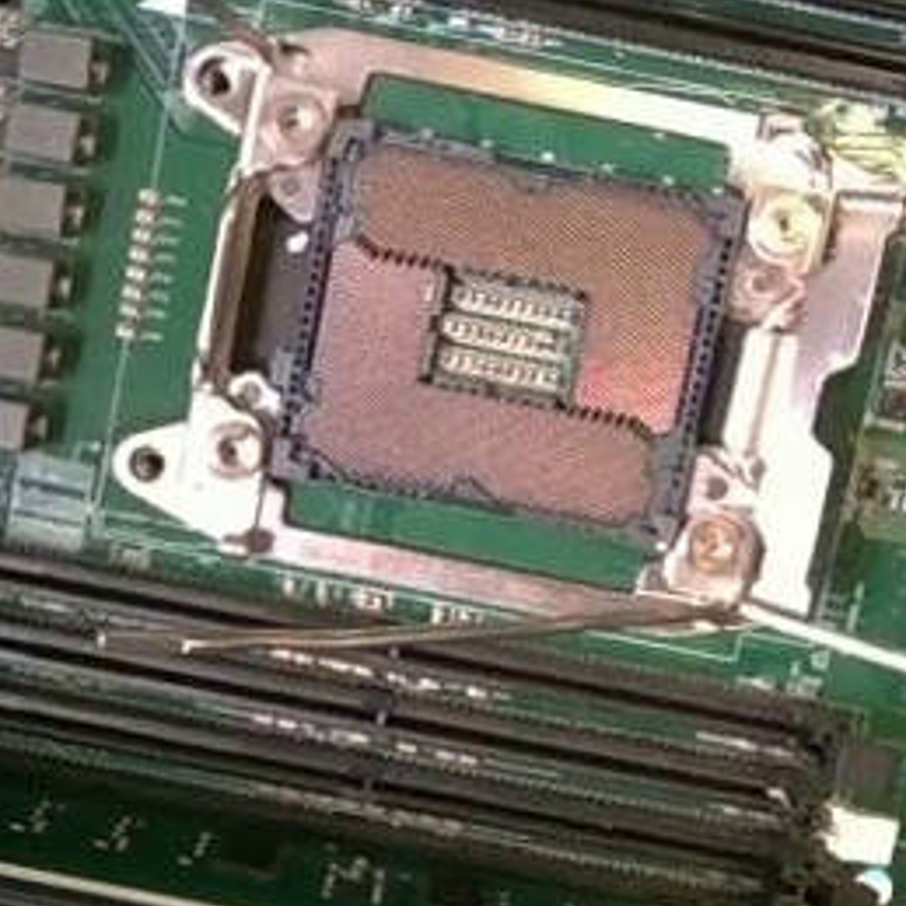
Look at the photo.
**Should a rope on the motherboard @ (690, 400) be pulled rightwards to centre it in the frame?**
No

**Could the gripper sweep through the whole right half of the photo and hit the part of the motherboard @ (690, 400)?**
Yes

